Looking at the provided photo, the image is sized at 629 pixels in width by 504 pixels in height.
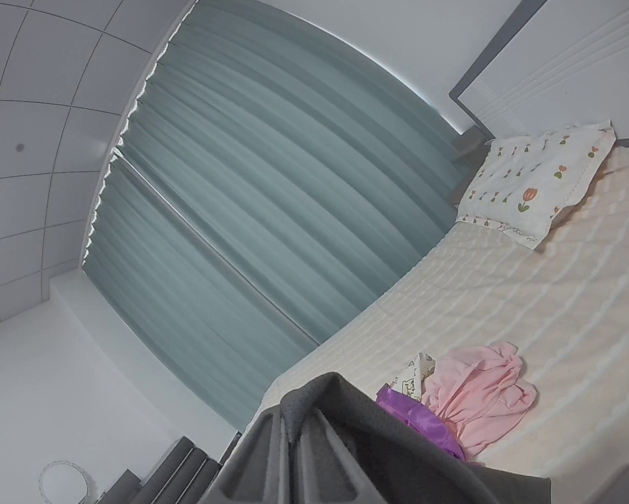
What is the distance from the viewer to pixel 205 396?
86.97 inches

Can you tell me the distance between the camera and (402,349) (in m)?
0.737

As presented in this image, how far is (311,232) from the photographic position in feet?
5.345

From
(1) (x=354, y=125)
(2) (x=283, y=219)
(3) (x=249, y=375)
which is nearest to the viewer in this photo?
(1) (x=354, y=125)

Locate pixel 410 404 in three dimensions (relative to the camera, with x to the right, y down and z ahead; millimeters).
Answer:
(197, 290, 411)

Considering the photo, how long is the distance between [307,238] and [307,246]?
58 millimetres

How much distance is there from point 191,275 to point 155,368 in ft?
4.242

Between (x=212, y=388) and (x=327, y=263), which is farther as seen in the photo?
(x=212, y=388)

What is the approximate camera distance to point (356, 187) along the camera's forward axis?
1522mm

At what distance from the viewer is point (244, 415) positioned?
218.0 cm

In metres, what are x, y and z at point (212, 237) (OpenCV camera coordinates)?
(-0.781, -0.122, 1.778)

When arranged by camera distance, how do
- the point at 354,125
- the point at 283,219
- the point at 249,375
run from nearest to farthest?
the point at 354,125 < the point at 283,219 < the point at 249,375

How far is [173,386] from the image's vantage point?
6.908 ft

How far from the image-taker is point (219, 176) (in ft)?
5.442

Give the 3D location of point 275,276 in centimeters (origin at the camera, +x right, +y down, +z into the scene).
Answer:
(-28.3, 17.8, 174.7)

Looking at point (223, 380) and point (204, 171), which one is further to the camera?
point (223, 380)

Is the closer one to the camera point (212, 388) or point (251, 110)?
point (251, 110)

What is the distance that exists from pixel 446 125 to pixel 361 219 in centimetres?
80.5

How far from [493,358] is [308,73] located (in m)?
1.729

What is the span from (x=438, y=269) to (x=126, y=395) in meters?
2.967

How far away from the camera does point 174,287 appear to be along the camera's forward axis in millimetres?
1969

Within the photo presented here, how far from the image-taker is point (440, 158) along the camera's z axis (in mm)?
1418

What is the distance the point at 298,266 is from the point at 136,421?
2.303m
